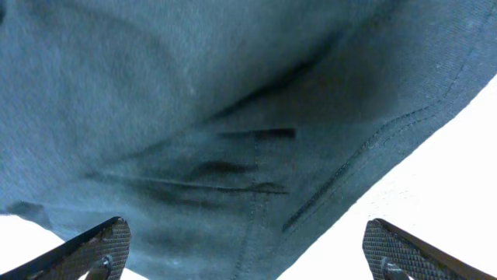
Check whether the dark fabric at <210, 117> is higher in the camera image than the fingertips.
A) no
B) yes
B) yes
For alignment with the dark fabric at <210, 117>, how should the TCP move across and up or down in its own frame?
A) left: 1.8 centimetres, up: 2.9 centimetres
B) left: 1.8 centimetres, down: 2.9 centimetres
A) left: 1.8 centimetres, up: 2.9 centimetres
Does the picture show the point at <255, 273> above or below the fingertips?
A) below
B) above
A) below
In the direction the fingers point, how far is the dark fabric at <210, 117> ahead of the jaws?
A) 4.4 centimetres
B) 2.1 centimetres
A) 4.4 centimetres
